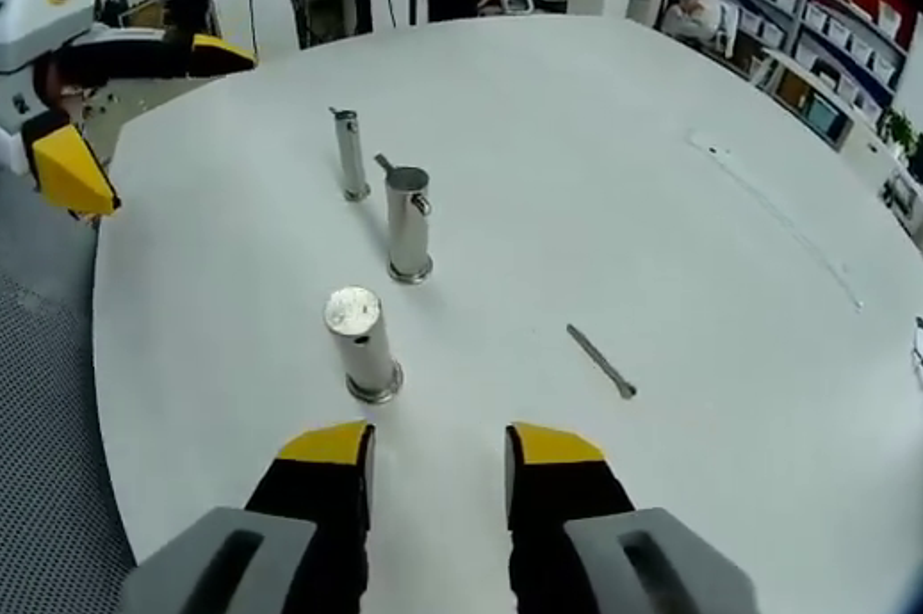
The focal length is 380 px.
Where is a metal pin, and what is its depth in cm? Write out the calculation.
Pixel: (353, 314)
Opposite edges: (341, 352), (386, 338)
Span in pixels = √((386 - 341)² + (352 - 338)²) = 47 px
True span ≈ 1.6 cm
Distance from the camera = focal length · true span / span in pixels = 380 · 1.6 / 47 = 12.9 cm
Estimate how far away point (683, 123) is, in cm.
35.3
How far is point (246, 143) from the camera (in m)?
0.31
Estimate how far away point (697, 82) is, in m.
0.47
